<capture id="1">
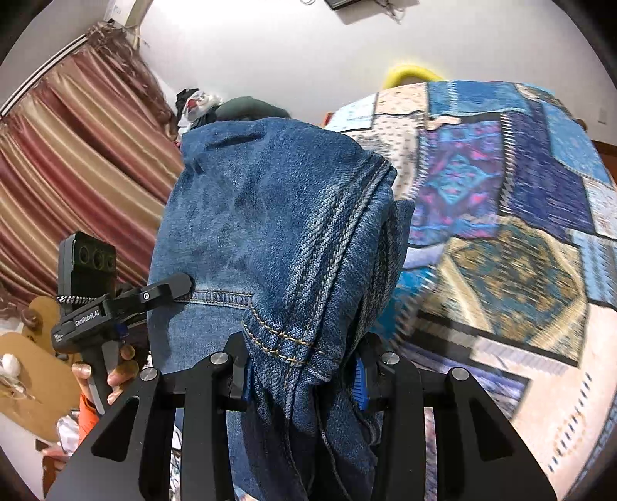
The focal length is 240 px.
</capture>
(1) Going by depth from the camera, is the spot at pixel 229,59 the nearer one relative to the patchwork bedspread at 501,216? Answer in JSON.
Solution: {"estimate": false}
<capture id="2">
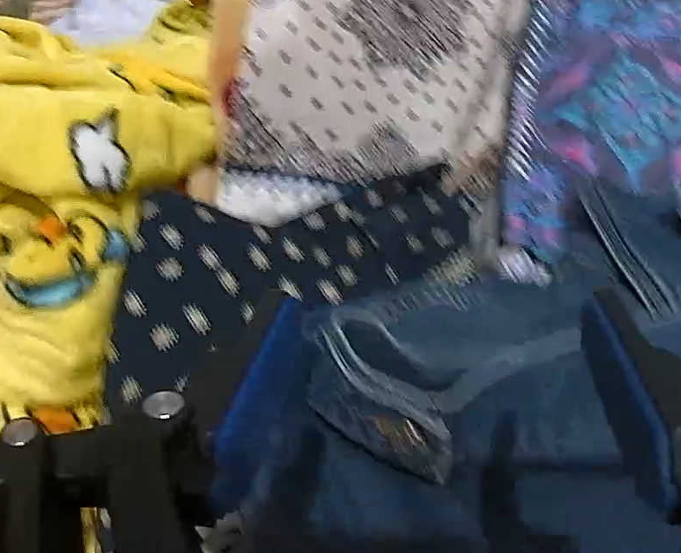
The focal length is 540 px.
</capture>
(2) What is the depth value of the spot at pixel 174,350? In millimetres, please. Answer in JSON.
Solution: {"estimate_mm": 252}
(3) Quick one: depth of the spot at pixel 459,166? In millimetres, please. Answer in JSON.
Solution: {"estimate_mm": 365}
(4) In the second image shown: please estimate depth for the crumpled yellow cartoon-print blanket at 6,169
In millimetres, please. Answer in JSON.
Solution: {"estimate_mm": 248}
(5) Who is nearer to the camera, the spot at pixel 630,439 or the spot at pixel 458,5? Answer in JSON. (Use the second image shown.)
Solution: {"estimate": "spot at pixel 630,439"}
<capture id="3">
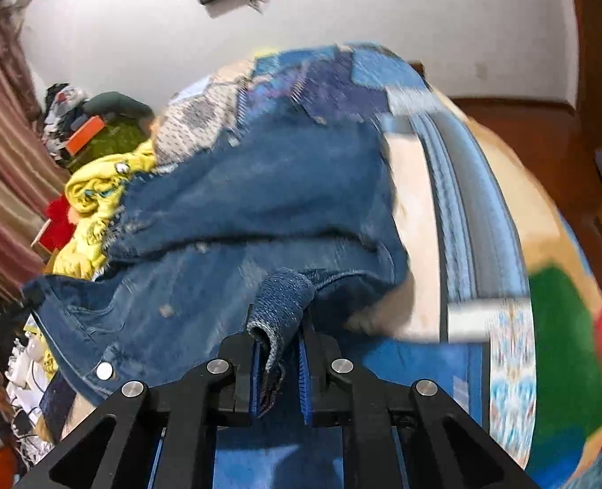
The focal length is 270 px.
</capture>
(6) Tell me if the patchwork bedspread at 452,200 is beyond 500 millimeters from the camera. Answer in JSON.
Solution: {"estimate": false}
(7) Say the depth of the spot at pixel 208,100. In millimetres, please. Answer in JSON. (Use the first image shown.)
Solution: {"estimate_mm": 1240}
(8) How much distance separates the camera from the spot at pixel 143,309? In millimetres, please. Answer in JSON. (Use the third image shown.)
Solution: {"estimate_mm": 270}
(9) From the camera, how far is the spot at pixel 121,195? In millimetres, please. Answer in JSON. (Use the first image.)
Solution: {"estimate_mm": 1233}
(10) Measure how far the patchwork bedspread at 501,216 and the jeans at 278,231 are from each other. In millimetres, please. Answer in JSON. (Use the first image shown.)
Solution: {"estimate_mm": 307}
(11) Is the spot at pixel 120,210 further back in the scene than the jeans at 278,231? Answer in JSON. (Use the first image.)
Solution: {"estimate": true}
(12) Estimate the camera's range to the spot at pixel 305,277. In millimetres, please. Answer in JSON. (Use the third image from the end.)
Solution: {"estimate_mm": 77}
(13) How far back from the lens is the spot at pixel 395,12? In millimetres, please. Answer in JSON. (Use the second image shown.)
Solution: {"estimate_mm": 358}
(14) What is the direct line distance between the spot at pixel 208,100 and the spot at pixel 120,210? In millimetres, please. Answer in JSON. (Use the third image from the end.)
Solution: {"estimate_mm": 941}
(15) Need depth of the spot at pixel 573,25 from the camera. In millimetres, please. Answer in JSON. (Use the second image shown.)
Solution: {"estimate_mm": 380}
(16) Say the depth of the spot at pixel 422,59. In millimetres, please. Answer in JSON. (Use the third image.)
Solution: {"estimate_mm": 1160}
